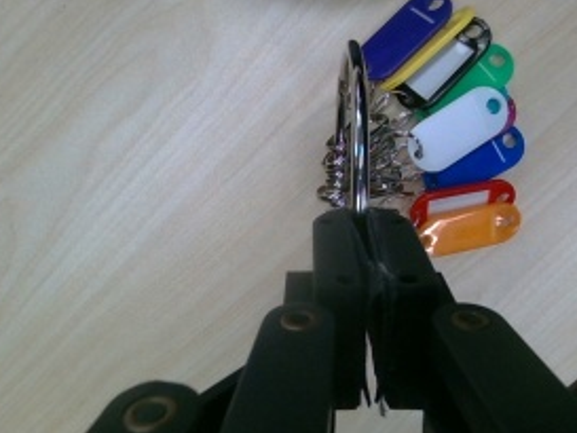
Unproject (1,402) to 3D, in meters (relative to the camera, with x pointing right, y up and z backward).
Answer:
(-0.143, -0.093, -0.235)

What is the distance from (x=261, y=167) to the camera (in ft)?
0.687

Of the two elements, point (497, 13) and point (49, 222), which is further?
point (49, 222)

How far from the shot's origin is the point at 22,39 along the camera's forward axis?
203 millimetres

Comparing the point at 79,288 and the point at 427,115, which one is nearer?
the point at 427,115

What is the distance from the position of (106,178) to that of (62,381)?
0.105 m

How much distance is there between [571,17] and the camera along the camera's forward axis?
0.193 metres

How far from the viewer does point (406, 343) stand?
0.080 meters

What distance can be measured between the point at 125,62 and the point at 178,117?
3.2cm

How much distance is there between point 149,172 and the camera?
21.1 centimetres

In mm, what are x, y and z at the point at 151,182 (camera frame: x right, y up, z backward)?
(-62, 15, -212)

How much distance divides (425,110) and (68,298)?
0.610 ft

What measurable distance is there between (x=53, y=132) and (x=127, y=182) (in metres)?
0.039

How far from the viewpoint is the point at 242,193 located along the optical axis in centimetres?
21.2

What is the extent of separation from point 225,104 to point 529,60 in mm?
136

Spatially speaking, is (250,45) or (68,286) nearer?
(250,45)

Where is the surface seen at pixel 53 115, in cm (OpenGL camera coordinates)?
(-10.3, 4.5, -20.8)

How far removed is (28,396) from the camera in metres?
0.234

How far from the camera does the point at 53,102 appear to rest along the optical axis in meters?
0.207

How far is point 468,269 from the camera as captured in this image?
0.215 metres

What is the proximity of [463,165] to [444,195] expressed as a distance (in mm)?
15
